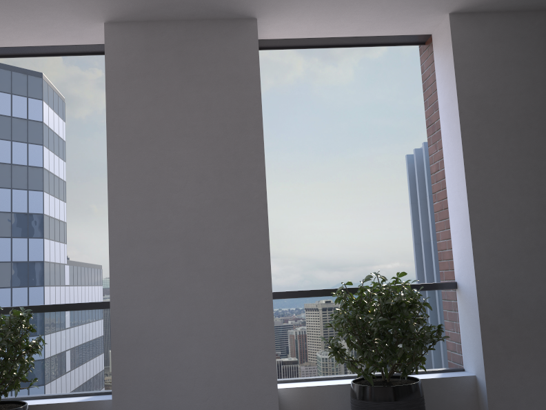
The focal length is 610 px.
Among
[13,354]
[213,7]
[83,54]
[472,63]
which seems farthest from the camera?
[83,54]

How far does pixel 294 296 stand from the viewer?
4147mm

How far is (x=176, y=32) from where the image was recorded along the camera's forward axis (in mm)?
3990

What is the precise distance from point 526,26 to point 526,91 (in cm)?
46

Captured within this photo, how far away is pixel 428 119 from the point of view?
15.3 feet

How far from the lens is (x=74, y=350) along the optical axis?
13.2ft

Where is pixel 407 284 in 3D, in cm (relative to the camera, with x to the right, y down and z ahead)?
(80, 47, 367)

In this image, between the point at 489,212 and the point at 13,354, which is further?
the point at 489,212

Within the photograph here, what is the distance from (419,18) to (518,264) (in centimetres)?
177

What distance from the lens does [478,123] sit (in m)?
4.06

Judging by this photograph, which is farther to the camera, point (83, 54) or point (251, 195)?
point (83, 54)

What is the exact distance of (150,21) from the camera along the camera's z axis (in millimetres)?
3976

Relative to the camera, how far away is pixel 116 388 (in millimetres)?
3674

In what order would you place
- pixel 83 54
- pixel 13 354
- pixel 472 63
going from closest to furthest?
pixel 13 354
pixel 472 63
pixel 83 54

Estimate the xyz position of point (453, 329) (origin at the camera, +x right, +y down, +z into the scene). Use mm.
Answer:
(1235, 853, 4218)

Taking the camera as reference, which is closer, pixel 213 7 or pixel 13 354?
pixel 13 354

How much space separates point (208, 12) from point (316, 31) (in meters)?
0.83

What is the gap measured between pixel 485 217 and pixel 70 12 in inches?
116

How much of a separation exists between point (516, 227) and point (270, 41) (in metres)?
2.12

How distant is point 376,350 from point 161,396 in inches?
51.7

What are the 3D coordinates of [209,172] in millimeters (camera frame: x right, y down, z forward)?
(-407, -209, 3885)

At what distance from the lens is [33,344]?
11.6 ft

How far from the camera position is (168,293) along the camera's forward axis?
377 centimetres
